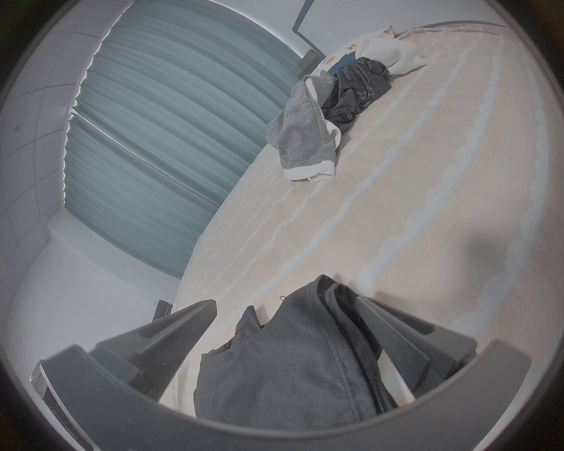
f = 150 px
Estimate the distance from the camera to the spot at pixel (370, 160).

167 millimetres

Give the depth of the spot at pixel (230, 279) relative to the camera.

321 millimetres

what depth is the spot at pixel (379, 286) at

98 millimetres

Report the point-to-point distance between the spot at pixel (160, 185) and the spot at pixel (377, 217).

1919 millimetres

